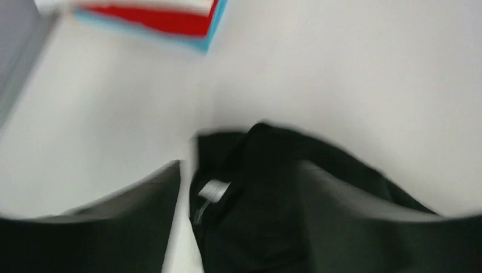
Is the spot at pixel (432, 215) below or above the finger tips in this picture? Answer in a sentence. The spot at pixel (432, 215) appears below the finger tips in the picture.
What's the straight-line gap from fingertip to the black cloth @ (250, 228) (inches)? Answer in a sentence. The distance separating the black cloth @ (250, 228) from the fingertips is 5.3 in.
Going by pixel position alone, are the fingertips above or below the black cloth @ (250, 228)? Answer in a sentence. The fingertips appear above the black cloth @ (250, 228) in the picture.
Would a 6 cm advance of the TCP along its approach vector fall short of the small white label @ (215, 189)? No
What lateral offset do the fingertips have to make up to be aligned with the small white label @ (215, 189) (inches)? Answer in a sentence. The lateral shift required before the jaws line up with the small white label @ (215, 189) is 1.1 in left.
